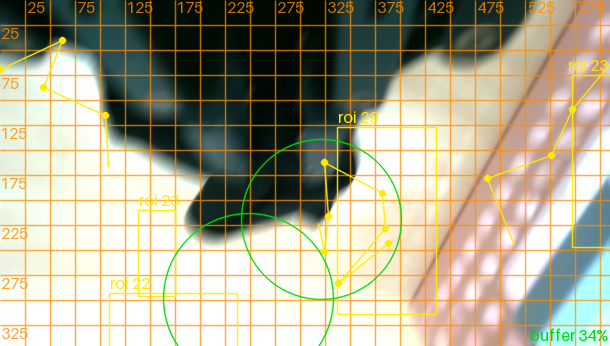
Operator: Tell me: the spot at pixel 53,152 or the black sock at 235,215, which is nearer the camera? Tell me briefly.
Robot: That would be the black sock at 235,215.
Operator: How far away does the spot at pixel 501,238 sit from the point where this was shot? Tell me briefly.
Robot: It's about 13.6 cm away.
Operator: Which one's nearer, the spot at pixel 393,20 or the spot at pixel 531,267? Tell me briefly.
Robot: The nearer one is the spot at pixel 393,20.
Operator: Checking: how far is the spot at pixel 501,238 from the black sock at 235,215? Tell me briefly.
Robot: That's roughly 11.4 cm.
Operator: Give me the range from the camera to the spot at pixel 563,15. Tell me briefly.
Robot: Close to 14.3 cm.
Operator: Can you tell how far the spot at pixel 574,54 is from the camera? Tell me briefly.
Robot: Roughly 13.3 cm.
